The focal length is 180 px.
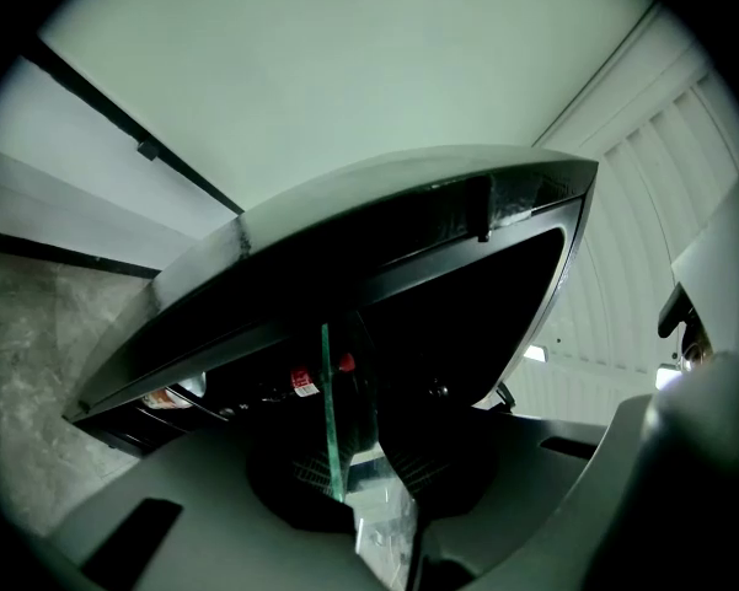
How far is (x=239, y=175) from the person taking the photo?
57.4cm

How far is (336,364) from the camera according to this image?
25.3 centimetres

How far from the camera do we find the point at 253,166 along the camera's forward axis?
57.5 centimetres

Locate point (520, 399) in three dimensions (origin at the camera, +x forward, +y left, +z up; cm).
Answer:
(244.0, -264.6, -179.9)

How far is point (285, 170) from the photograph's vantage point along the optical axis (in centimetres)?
67.3

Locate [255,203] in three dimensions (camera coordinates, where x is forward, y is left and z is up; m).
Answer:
(0.777, 0.562, 0.462)

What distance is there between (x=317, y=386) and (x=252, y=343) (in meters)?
0.216

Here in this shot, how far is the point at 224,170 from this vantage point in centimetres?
51.2

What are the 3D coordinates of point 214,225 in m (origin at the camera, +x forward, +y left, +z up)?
(0.654, 0.688, 0.319)

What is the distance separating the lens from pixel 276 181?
711 mm

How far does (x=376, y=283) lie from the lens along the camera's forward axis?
5.9 centimetres

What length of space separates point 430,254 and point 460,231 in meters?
0.013

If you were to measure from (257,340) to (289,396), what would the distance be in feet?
0.797

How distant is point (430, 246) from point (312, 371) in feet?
0.797

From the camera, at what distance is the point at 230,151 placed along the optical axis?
45.6 centimetres

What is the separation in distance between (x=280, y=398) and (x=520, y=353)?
32.7 centimetres

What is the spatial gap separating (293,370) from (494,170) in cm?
28.5

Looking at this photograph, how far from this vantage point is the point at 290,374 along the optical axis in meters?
0.240
